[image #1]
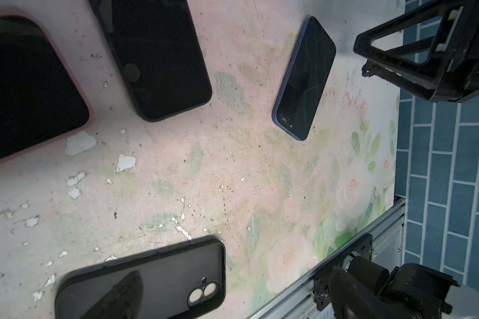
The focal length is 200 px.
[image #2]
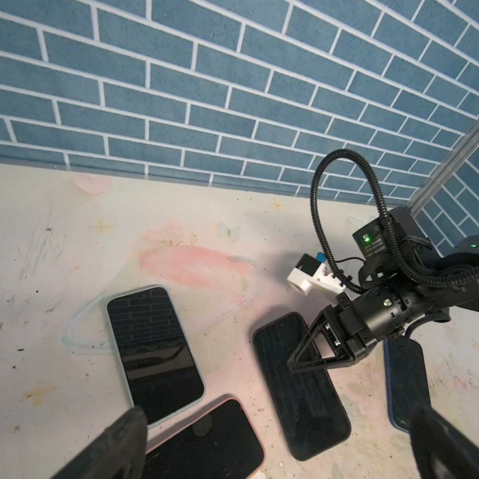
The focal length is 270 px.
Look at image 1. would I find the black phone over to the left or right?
Left.
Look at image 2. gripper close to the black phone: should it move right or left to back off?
Left.
